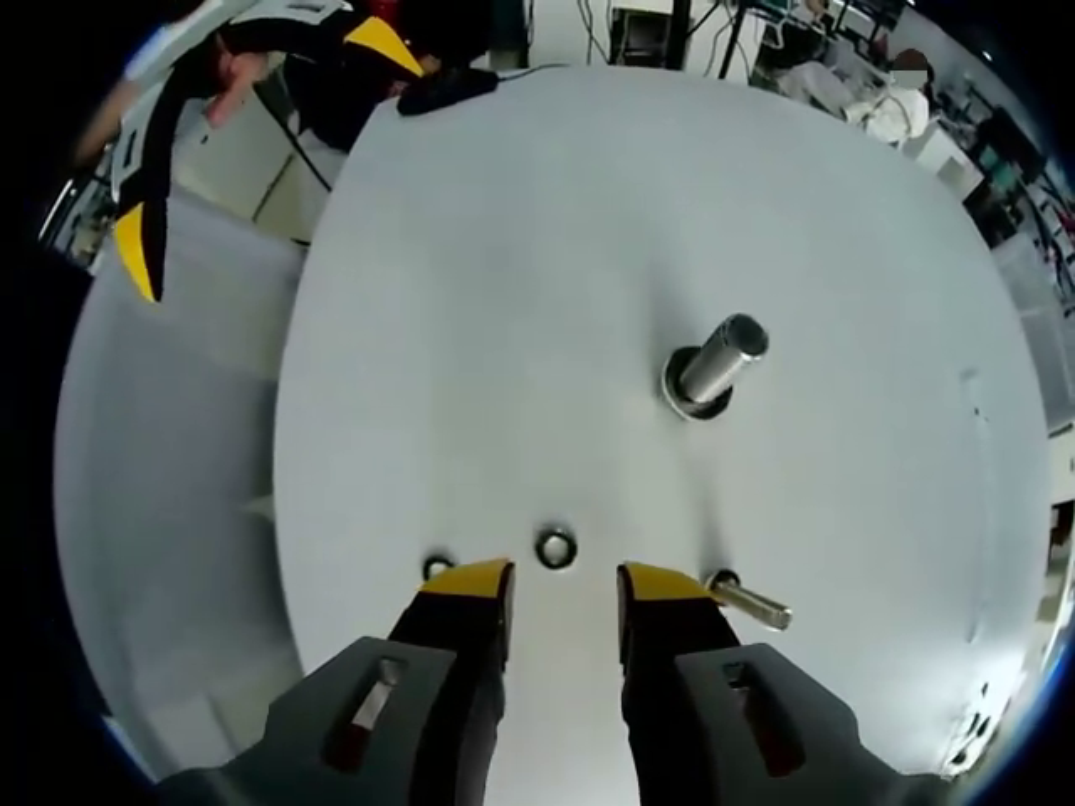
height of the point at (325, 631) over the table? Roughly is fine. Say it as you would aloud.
Zero millimetres

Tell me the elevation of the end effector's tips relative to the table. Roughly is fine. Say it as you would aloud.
Twenty-five millimetres

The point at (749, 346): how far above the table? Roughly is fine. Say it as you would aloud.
Sixty-five millimetres

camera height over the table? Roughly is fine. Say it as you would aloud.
One hundred sixty-two millimetres

